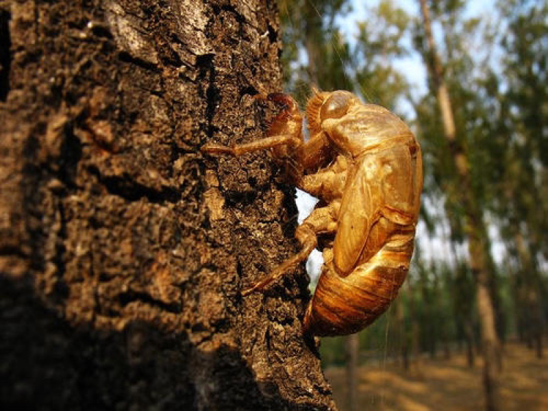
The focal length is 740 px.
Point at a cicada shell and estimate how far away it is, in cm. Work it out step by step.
Position in the image: (351, 203)
Endpoints: (334, 92), (361, 329)
Size in pixels = √((361 − 334)² + (329 − 92)²) = 239 px
Physical size ≈ 3.1 cm
Distance from the camera = focal length × physical size ÷ size in pixels = 740 × 3.1 ÷ 239 = 9.6 cm
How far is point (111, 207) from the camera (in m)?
0.073
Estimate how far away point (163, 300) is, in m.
0.073
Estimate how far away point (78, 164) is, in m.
0.072
